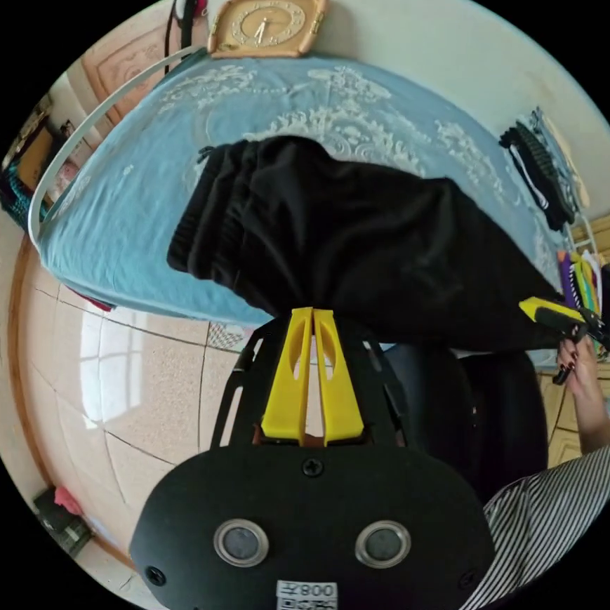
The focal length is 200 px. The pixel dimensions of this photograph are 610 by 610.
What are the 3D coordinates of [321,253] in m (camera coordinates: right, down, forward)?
(0.019, -0.063, 0.234)

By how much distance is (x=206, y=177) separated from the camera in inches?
8.04

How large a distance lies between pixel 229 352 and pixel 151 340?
0.414 m

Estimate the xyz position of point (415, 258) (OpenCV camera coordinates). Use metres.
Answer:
(0.164, -0.071, 0.262)

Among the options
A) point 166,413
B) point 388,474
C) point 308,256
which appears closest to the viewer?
point 388,474

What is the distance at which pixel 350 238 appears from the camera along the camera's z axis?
24.5cm

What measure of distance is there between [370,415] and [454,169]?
61.2 centimetres

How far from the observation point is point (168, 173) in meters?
0.253

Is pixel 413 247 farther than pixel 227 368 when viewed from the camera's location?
No

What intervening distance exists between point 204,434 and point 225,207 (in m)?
1.005

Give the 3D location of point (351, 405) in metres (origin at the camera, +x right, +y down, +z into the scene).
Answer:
(0.017, 0.037, 0.066)

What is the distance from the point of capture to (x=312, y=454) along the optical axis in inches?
1.86

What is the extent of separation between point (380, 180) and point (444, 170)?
270 millimetres

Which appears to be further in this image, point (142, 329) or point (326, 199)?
point (142, 329)

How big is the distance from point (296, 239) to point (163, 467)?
1.337 m

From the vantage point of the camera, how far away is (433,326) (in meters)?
0.257

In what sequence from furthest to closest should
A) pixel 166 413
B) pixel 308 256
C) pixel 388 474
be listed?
pixel 166 413
pixel 308 256
pixel 388 474

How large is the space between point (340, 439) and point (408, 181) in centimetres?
38.9

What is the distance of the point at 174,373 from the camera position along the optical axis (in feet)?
2.550

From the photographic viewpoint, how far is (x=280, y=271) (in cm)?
21.7

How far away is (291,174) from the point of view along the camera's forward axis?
215mm

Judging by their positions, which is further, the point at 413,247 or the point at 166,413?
the point at 166,413

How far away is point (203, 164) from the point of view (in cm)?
26.3
